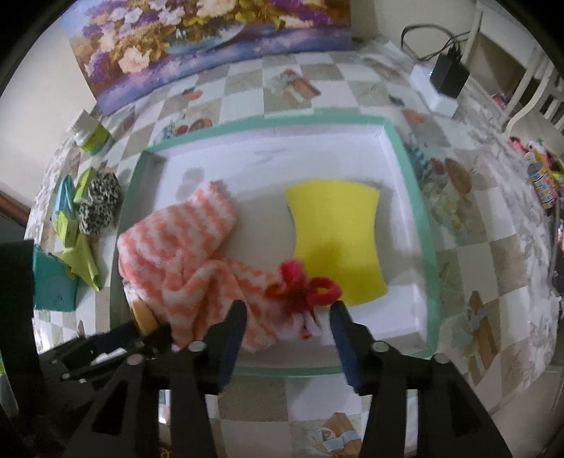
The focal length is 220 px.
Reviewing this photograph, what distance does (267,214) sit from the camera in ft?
0.648

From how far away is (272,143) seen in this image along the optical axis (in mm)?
221

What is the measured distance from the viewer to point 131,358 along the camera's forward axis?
63 mm

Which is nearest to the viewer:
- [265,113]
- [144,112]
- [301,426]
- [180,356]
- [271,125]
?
[180,356]

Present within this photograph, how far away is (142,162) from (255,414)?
0.982 ft

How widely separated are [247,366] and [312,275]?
95 millimetres

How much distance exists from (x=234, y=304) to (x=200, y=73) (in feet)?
1.472

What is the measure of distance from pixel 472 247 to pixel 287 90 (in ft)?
1.022

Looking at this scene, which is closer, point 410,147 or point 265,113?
point 410,147

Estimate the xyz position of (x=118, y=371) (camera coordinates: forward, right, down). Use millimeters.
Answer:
(54, -63, 47)

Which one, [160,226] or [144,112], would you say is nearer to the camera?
[160,226]

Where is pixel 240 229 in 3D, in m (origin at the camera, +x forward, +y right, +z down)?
(0.196, -0.042, -0.017)

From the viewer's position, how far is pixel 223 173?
216mm

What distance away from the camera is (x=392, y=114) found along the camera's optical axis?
8.79 inches

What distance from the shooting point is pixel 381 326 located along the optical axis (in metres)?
0.162

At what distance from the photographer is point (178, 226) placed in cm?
16.7

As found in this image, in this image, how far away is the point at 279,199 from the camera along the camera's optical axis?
0.201 m

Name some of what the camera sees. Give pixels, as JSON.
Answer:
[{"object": "red scrunchie", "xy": [304, 285]}]
